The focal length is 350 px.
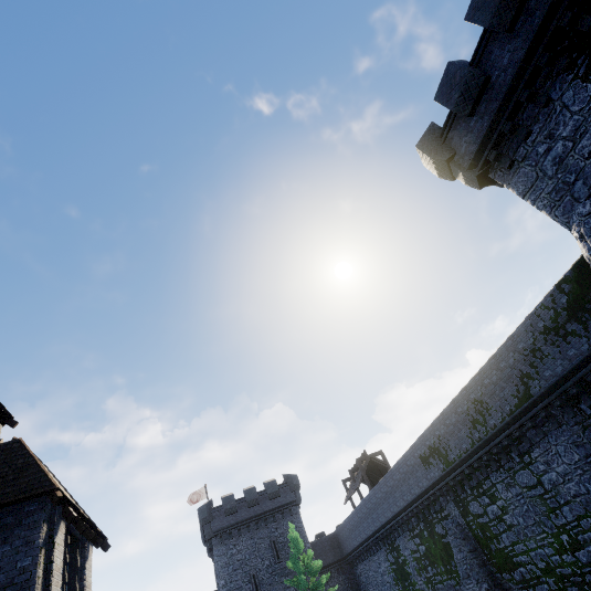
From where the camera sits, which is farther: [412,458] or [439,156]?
[412,458]

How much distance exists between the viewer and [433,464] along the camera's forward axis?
23.3 metres

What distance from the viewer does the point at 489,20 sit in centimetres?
1121

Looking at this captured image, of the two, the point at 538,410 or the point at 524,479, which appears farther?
the point at 524,479

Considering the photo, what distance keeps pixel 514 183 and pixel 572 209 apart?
218 cm

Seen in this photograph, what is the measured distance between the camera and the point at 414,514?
2707 centimetres

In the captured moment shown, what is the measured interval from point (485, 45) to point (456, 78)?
1.21 m

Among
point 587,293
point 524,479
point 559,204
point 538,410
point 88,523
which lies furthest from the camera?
point 524,479

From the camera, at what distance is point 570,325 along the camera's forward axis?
14.0 metres

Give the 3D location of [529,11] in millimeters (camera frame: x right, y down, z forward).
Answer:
(7102, -8638, 10563)

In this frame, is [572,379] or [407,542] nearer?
[572,379]

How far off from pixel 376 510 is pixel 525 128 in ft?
104

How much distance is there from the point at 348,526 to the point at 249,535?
35.5 ft

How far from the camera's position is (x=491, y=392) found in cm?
1812

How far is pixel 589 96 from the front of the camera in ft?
32.7

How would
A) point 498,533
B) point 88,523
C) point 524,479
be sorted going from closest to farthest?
1. point 88,523
2. point 524,479
3. point 498,533

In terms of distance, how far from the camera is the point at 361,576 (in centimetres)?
3826

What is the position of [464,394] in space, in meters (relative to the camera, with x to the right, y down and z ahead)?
(9.33, 5.44, 19.80)

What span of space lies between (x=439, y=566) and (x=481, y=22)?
31390 mm

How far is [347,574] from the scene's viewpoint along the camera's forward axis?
40.4m

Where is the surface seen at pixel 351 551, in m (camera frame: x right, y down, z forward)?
(5.98, 27.22, 38.56)

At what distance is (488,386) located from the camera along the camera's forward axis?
18174 mm

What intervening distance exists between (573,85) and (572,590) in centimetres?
2077
